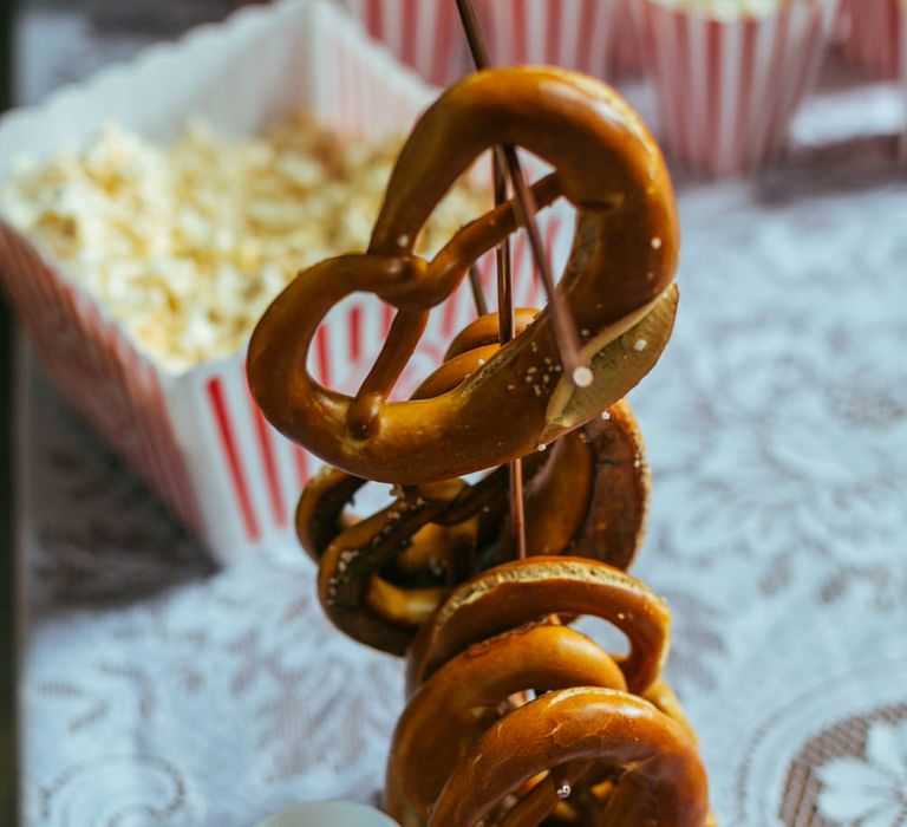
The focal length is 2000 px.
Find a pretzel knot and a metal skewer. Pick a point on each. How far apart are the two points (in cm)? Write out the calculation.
Pretzel knot: at (415, 284), depth ≈ 56.8 cm
Metal skewer: at (503, 338), depth ≈ 61.7 cm
Difference across the image ≈ 3.0 cm
Depth difference = 61.7 − 56.8 = 4.9 cm
Distance = √(difference across the image² + depth difference²) = √(3.0² + 4.9²) = 5.7 cm
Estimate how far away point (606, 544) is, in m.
0.69
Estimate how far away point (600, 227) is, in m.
0.56
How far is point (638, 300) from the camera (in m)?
0.57
